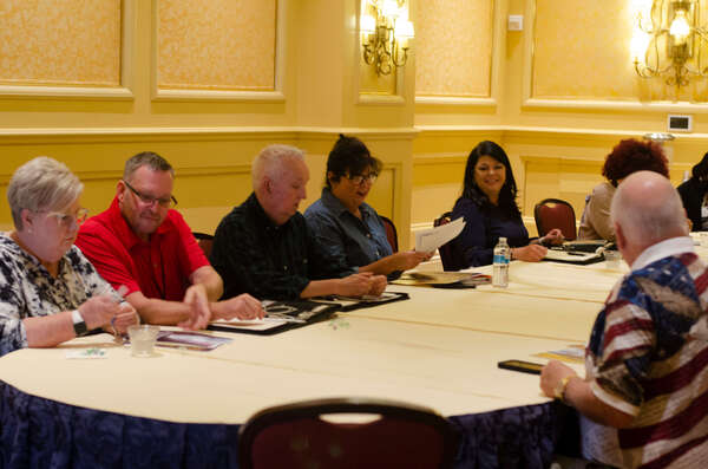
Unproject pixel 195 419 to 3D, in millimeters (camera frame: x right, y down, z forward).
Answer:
(-362, 422, 2189)

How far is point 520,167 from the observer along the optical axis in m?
9.67

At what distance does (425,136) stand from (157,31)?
3350 mm

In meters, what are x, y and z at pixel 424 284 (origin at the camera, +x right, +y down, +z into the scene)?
(0.30, 0.21, 4.13)

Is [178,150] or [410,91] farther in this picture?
[410,91]

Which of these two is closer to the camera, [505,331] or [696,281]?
[696,281]

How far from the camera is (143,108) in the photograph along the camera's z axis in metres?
5.95

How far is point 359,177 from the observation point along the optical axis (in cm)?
446

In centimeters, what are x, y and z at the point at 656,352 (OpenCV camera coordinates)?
(70, 27, 222)

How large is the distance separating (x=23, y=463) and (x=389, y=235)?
306 centimetres

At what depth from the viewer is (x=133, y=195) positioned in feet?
11.4

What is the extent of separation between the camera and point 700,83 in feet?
27.9

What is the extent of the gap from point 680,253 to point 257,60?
4.90 meters

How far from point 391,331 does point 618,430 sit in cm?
102

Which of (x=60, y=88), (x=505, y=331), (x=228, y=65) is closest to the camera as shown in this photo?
(x=505, y=331)

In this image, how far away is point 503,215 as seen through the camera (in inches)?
204

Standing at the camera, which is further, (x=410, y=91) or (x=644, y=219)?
(x=410, y=91)

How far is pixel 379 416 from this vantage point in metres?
1.85

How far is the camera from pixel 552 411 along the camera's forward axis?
2.41 metres

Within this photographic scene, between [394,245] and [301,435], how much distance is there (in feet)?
11.2

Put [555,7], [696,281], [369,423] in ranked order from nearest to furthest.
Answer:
[369,423] → [696,281] → [555,7]

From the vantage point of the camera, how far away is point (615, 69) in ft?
29.5

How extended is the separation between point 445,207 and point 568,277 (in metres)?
4.82
